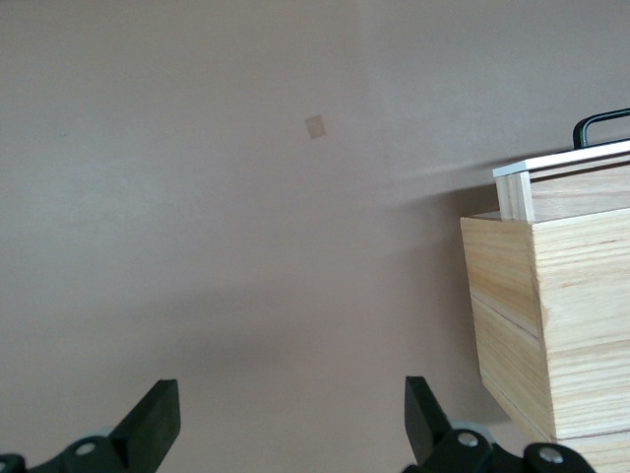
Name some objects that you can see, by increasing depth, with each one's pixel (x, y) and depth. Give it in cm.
1. wooden box: [550, 300], 35.6 cm
2. wooden box: [582, 181], 46.8 cm

